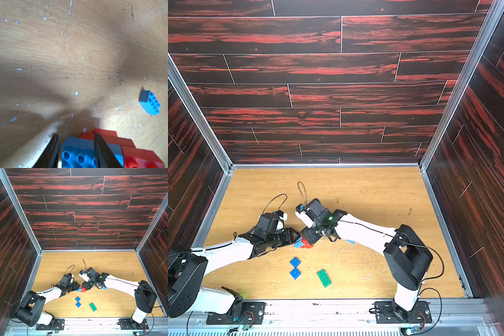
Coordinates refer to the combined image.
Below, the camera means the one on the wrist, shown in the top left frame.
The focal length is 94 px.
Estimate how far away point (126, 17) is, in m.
0.209
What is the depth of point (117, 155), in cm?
9.2
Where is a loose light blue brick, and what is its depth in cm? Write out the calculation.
Location: (149, 102)
Edges: (141, 90), (158, 113)
Size in the image = sqrt((158 - 141)**2 + (113 - 90)**2) = 29 px
Physical size ~ 7.1 cm
Distance = focal length * physical size / size in the image = 94 * 7.1 / 29 = 23.0 cm
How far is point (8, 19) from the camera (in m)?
0.092
